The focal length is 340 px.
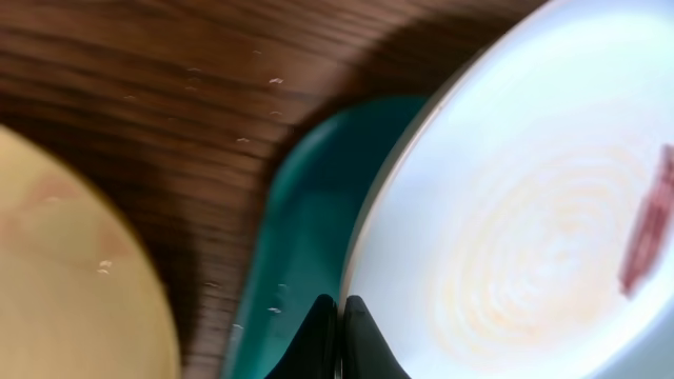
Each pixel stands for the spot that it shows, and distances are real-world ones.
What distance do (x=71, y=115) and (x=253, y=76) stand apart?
0.208 feet

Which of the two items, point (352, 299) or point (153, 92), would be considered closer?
point (352, 299)

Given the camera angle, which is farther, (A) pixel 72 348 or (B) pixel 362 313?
(A) pixel 72 348

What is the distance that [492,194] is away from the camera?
0.352 feet

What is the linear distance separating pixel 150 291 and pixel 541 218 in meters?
0.14

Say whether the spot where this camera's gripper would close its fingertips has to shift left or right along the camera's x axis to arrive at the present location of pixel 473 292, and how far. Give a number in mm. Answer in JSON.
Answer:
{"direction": "right", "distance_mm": 46}

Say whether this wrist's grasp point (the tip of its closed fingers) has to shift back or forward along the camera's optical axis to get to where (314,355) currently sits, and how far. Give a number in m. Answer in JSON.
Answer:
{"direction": "back", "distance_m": 0.033}

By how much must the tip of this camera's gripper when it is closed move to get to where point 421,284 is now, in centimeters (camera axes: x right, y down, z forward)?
(2.7, -0.4, 1.4)

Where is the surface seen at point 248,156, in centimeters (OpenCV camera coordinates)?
(-3.4, -1.3, 12.9)

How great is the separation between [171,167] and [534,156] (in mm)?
124

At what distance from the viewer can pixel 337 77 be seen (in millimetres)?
127

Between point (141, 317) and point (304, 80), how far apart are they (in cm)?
10.7

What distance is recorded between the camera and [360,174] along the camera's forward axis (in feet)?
0.44

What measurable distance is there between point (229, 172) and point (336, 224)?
4.6 cm

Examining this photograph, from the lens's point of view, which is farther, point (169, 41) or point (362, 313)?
point (169, 41)

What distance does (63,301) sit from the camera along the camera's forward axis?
12.6cm

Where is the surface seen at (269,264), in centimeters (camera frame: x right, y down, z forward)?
(-2.8, 3.0, 13.7)

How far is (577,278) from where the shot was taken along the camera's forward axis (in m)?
0.12

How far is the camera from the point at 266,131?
0.418 feet

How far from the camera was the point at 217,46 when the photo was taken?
4.66 inches

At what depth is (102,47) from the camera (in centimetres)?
11.3

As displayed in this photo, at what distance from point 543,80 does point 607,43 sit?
0.02m

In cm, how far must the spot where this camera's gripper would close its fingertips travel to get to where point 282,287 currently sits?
4.9

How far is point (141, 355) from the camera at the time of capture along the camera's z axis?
0.428ft

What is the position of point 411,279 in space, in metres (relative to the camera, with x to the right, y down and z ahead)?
(0.023, 0.028, 0.107)
